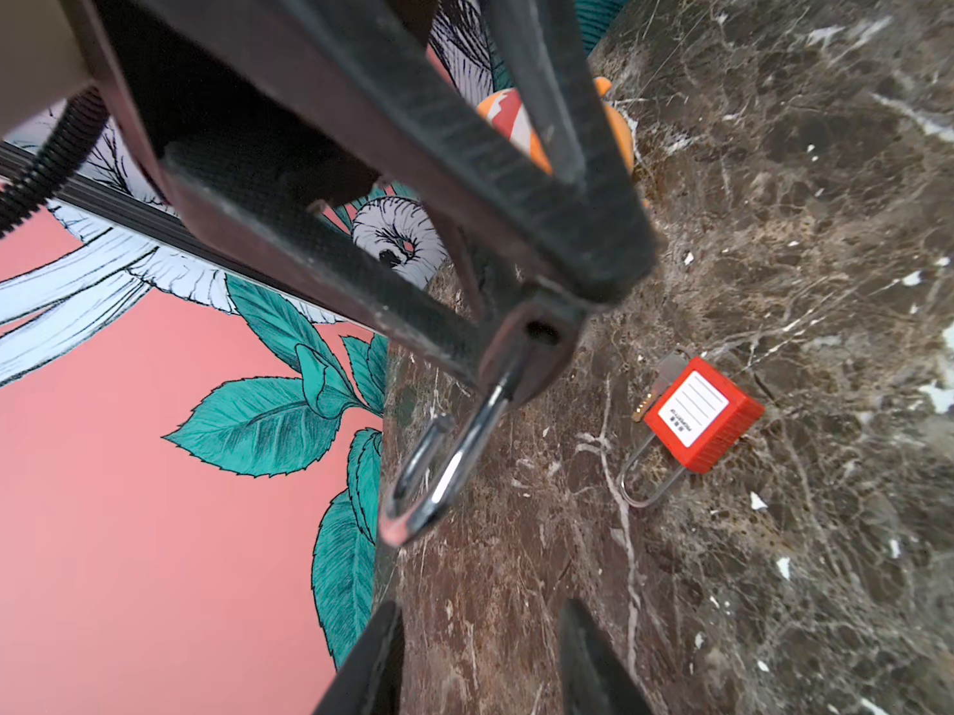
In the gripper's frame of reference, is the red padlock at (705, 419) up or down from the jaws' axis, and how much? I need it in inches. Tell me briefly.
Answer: Go 1.3 inches down.
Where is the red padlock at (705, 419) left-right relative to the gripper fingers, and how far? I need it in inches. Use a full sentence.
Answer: Seen from the wrist camera, the red padlock at (705, 419) is offset from the fingertips by 4.7 inches to the right.
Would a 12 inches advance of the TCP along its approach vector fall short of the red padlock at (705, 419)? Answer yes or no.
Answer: no
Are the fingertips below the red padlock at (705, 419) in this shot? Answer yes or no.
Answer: Yes.
